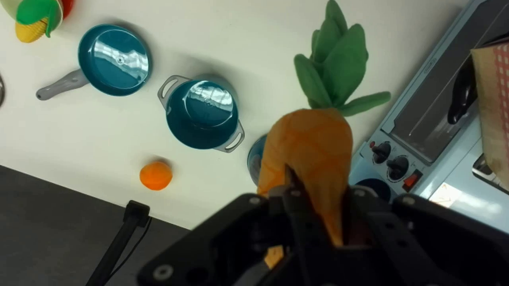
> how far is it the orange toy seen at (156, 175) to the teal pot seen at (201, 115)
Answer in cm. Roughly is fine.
The distance is about 14 centimetres.
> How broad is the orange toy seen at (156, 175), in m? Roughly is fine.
About 0.06 metres.
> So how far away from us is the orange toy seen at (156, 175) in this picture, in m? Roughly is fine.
Somewhere near 0.54 metres.
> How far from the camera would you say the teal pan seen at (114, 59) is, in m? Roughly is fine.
0.49 metres, roughly.
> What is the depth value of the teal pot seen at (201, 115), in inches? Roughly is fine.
Looks like 21 inches.
